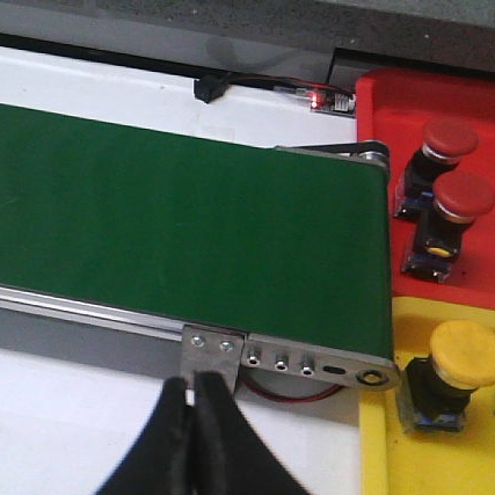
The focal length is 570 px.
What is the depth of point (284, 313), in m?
0.308
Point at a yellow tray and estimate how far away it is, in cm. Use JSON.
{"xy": [475, 492], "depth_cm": 31.7}
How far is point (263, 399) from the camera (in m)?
0.350
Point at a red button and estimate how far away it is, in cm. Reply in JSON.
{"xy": [450, 136], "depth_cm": 39.5}
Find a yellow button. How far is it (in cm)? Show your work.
Location: (471, 356)
Endpoints: (463, 320), (475, 388)
Size in the image = sqrt((475 - 463)**2 + (388 - 320)**2) = 69 px
Physical size ~ 3.5 cm
Depth = focal length * physical size / size in the image = 570 * 3.5 / 69 = 28.9 cm
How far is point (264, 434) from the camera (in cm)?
33.6
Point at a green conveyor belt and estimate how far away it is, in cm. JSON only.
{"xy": [187, 228], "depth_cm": 34.3}
